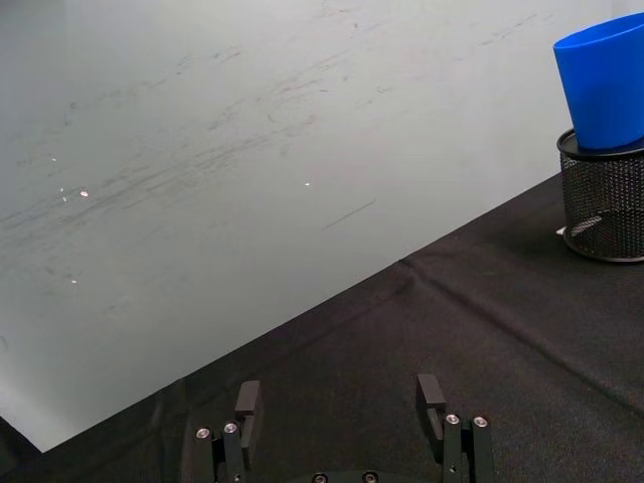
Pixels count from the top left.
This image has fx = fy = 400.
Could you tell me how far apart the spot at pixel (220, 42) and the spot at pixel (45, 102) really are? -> 25.6 centimetres
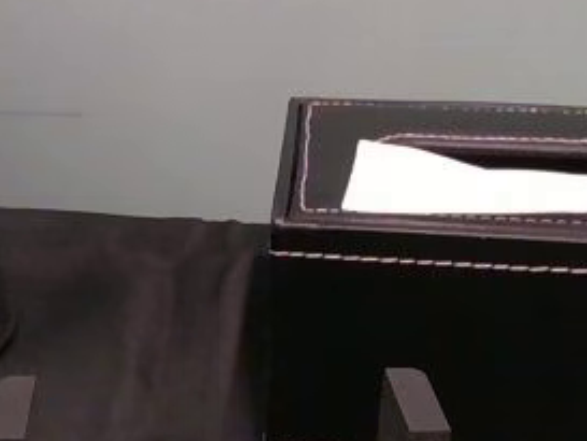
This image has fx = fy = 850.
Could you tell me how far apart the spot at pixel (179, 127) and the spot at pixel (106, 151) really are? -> 7.5 centimetres
